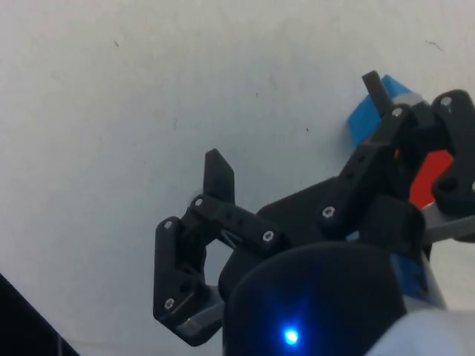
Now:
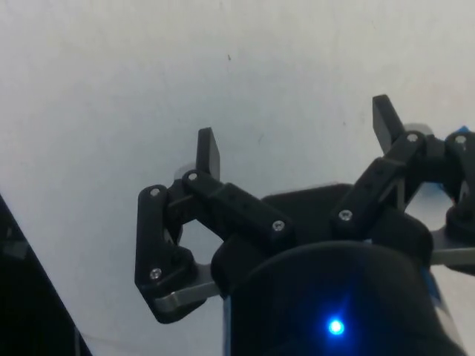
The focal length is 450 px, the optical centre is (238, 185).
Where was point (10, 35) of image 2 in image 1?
out of view
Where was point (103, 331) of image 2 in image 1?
[84, 334]
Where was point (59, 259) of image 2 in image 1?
[20, 271]
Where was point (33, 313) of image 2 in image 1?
[9, 326]
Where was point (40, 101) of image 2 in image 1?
out of view
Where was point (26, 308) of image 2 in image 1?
[1, 322]
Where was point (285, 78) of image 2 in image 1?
[180, 55]
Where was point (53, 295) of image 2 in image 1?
[27, 306]
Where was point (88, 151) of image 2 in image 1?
[11, 163]
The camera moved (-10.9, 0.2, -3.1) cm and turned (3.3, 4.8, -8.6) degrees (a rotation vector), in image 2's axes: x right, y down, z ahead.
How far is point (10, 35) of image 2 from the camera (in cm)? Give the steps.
Same point in image 1: out of view, so can't triangulate
Depth ~ 42.0 cm
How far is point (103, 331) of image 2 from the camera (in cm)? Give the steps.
Same point in image 1: (84, 334)
Lens distortion: small
With the camera's turn undone = (84, 334) rotated by (-3.3, -4.8, 8.6) degrees = (13, 340)
Shift in x = 13 - 103 = -90 px
Pixels from centre = 13 - 238 = -225 px
Depth = (focal length * move right - pixels from centre * move ahead) / shift = (450 * (-10.9) - (-225) * (-3.1)) / (-90) = (-4905 - 697.5) / (-90) = -5602.5 / (-90) = 62.2 cm
